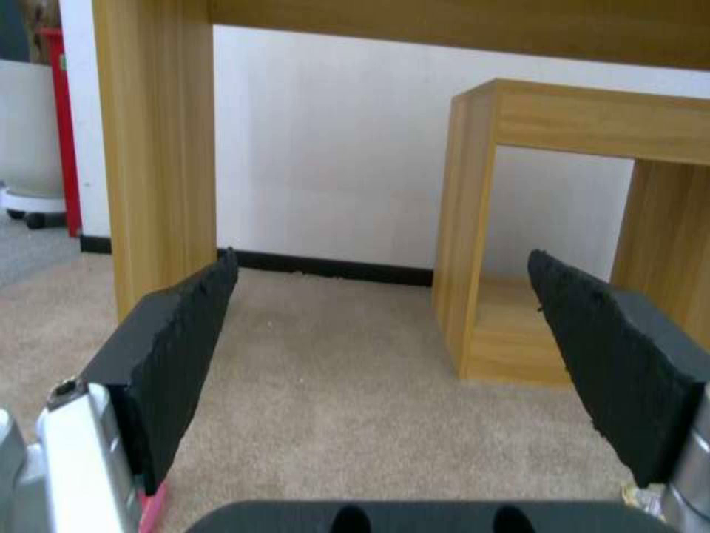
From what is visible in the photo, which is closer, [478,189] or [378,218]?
[478,189]

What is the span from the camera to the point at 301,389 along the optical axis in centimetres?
73.4

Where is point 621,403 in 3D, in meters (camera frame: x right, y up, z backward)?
(0.064, -0.025, -0.086)

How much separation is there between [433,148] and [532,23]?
0.408m

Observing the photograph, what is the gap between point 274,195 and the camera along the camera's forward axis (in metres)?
1.250

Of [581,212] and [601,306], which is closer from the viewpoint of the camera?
[601,306]

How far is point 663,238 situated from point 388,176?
781 mm

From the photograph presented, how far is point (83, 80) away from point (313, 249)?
2.846 feet

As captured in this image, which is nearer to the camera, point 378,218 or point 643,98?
point 643,98

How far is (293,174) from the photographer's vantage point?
123.6cm

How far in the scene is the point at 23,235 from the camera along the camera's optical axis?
1.402 metres

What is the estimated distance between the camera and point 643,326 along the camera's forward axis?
0.267ft

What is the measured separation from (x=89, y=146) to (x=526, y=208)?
151.3cm

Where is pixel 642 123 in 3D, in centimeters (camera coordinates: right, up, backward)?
(56.1, 21.2, -70.0)

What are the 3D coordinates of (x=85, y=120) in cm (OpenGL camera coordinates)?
(-92.3, 37.3, -120.6)

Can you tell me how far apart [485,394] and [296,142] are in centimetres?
83.9

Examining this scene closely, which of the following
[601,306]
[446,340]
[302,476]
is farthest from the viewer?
[446,340]

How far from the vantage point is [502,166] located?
120.4 cm

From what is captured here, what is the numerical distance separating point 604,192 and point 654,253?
29.7cm

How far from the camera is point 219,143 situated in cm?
122.3

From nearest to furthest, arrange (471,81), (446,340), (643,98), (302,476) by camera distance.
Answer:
1. (302,476)
2. (643,98)
3. (446,340)
4. (471,81)

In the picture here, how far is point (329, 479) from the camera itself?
0.554 m

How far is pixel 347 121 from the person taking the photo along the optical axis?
120.2 centimetres
